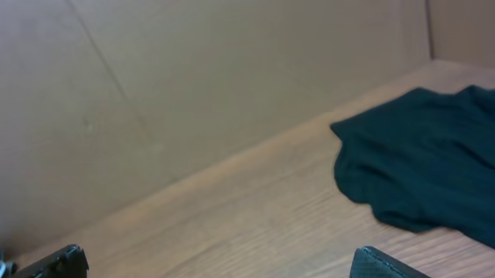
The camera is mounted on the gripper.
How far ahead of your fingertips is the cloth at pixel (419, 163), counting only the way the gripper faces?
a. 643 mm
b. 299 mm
b
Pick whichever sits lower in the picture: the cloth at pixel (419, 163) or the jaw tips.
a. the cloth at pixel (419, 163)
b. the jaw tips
b
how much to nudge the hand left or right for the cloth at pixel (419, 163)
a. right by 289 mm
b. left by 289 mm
a
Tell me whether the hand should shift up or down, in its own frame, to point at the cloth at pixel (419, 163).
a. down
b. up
a
